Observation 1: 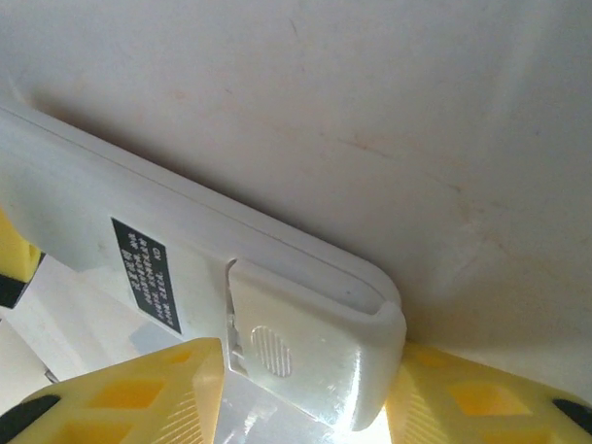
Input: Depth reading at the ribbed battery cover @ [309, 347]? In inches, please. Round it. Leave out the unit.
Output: 3
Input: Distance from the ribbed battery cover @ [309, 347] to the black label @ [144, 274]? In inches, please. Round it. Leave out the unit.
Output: 2
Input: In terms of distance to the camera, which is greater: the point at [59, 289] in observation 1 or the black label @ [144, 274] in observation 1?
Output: point at [59, 289] in observation 1
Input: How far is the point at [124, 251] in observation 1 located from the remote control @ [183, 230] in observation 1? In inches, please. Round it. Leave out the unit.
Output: 1
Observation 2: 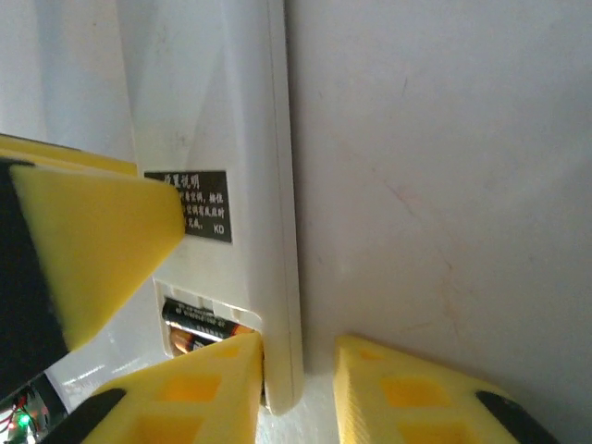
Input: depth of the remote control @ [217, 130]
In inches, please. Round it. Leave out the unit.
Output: 3
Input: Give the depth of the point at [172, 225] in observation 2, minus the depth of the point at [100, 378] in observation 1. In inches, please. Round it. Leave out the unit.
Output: 1
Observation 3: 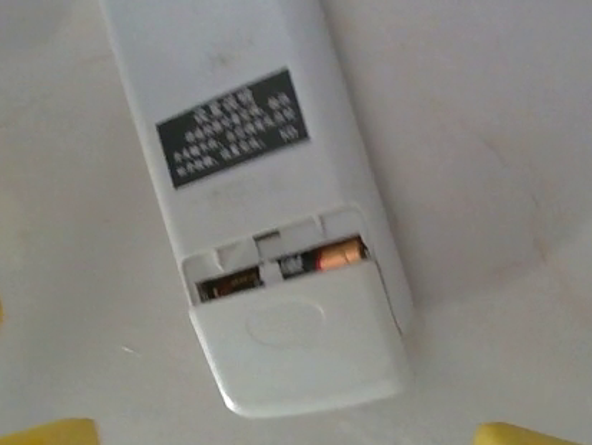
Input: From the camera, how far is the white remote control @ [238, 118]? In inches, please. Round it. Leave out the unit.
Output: 5
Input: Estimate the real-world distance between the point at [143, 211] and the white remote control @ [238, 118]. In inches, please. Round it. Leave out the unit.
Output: 2
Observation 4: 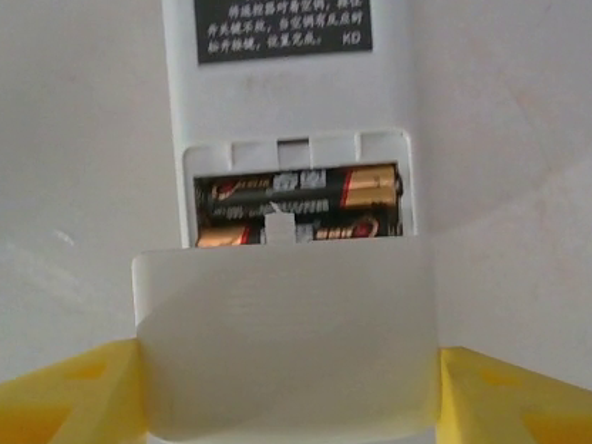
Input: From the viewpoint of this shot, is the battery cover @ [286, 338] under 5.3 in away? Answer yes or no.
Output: Yes.
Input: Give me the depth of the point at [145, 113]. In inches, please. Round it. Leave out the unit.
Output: 5
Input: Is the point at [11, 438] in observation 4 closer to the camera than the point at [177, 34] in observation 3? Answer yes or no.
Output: Yes.
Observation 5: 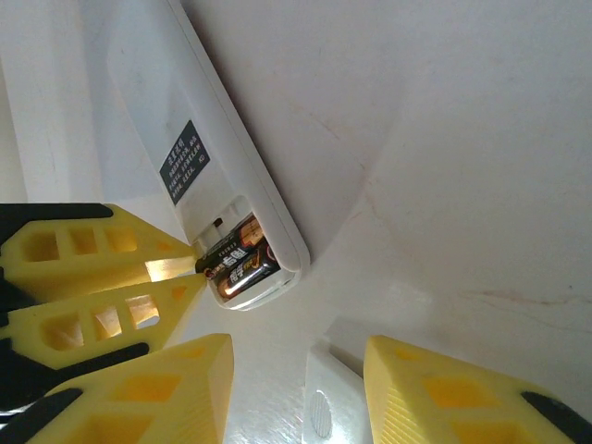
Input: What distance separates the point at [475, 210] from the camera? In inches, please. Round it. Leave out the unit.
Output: 3
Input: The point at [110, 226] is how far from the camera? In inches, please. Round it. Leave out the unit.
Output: 5
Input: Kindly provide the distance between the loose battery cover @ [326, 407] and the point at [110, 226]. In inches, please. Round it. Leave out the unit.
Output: 4
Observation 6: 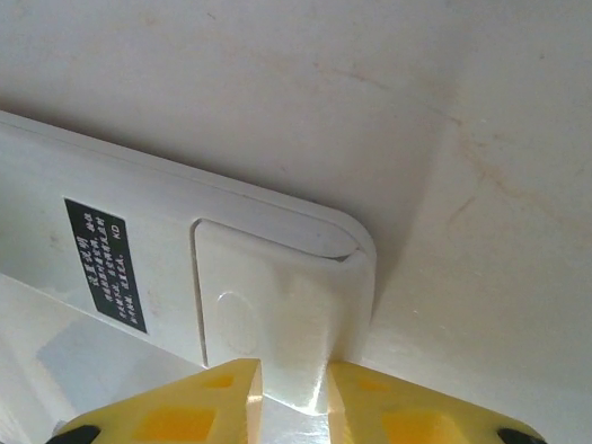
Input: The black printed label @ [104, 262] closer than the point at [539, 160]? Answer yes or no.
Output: No.
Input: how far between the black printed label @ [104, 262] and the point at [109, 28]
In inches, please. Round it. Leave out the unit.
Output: 2
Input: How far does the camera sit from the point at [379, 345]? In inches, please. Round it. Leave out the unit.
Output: 4
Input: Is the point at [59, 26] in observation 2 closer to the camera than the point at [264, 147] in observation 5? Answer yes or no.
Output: No.
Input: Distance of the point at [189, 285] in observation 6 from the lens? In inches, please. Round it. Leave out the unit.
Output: 4
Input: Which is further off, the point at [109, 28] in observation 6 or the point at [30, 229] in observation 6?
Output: point at [30, 229] in observation 6
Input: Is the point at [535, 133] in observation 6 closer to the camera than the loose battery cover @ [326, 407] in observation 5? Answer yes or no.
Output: Yes.
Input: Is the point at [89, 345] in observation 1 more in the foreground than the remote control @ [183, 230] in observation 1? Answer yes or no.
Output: No.
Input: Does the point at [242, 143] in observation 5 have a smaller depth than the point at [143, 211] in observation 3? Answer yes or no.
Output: Yes.
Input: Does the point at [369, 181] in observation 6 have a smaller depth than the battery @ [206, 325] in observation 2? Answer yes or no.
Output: Yes.
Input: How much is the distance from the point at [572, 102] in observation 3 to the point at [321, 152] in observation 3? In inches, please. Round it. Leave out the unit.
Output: 2
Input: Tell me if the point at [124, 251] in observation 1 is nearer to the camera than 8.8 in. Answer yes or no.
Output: Yes.
